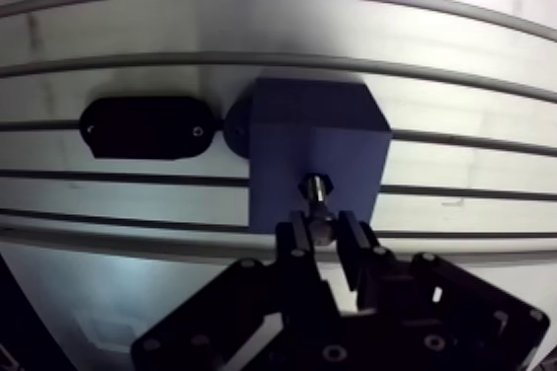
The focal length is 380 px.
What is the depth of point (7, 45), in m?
0.23
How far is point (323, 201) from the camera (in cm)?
19.1
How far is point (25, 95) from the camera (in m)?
0.26
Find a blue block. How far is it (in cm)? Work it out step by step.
Position in the image: (320, 130)
Edge pixels: (250, 156), (385, 156)
Size in pixels = 385 - 250 = 135 px
True size ≈ 7.3 cm
Depth = focal length * true size / size in pixels = 380 * 7.3 / 135 = 20.5 cm
